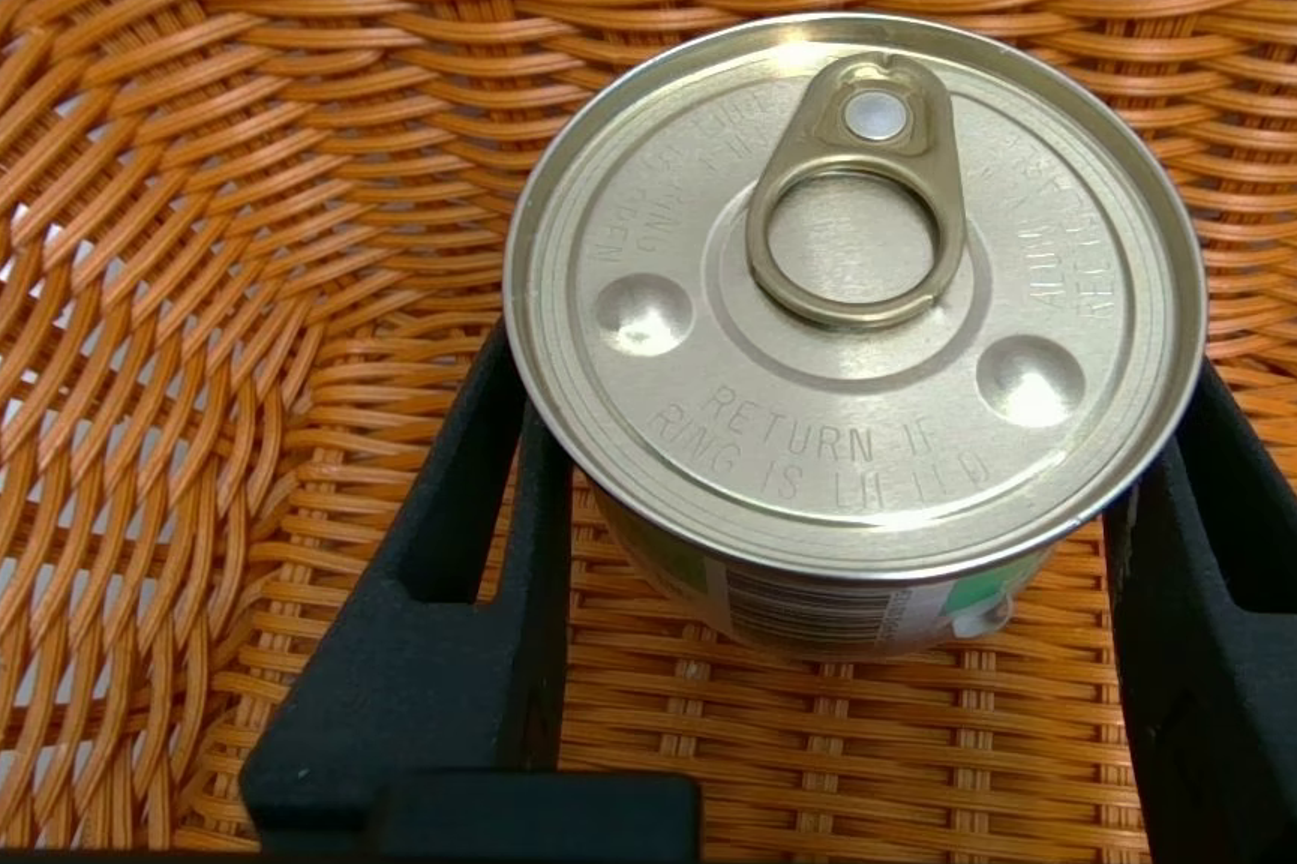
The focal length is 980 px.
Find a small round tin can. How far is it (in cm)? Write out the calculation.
Pixel: (853, 263)
Opposite edges: (603, 93), (1078, 524)
Apparent span = sqrt((1078 - 603)^2 + (524 - 93)^2) = 641 px
Real span: about 6.6 cm
Distance from the camera = focal length * real span / apparent span = 980 * 6.6 / 641 = 10.1 cm
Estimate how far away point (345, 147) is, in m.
0.169
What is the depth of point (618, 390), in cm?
9.2
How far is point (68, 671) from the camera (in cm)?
14.4
